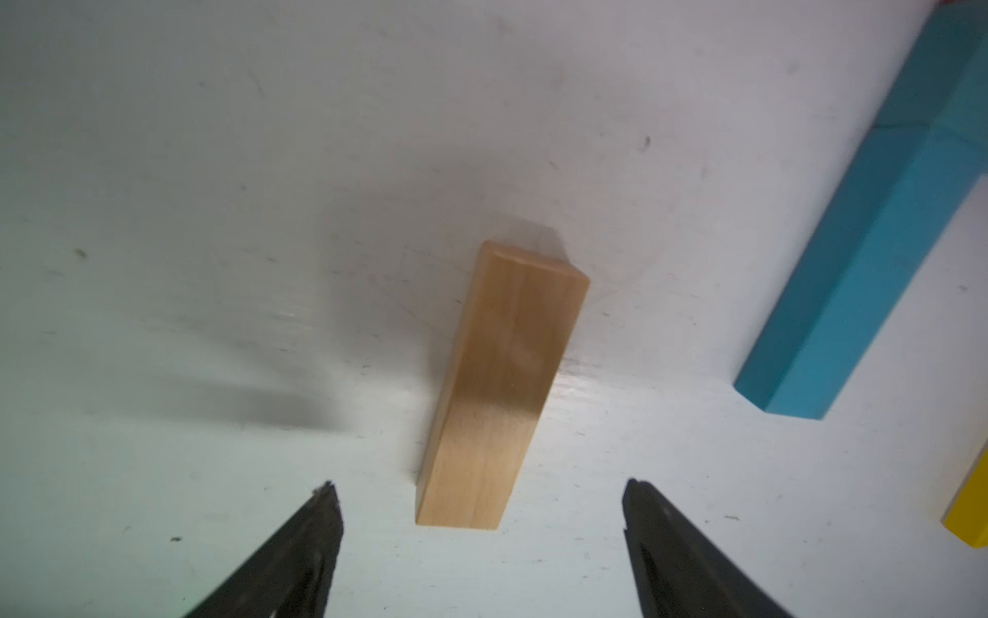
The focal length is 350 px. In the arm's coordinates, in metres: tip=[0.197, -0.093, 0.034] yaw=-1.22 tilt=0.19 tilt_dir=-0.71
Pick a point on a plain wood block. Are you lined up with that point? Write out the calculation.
Plain wood block: pixel (503, 384)
Spot straight below the gripper: (481, 454)
Offset right in the image ≈ 0.007 m
Offset up in the image ≈ 0.024 m
Image right, in the arm's axes = (cos(yaw), sin(yaw)) = (cos(-1.22), sin(-1.22)) = (0.344, -0.939)
Image up, in the arm's axes = (-sin(yaw), cos(yaw)) = (0.939, 0.344)
Move = offset right × image right + offset up × image up = 0.007 × (0.344, -0.939) + 0.024 × (0.939, 0.344) = (0.025, 0.002) m
New position = tip + move = (0.197, -0.093) + (0.025, 0.002) = (0.222, -0.091) m
Length of the move = √(0.025² + 0.002²) = 0.025 m
Lined up (within 0.02 m)? 0.025 ≥ 0.02, so no
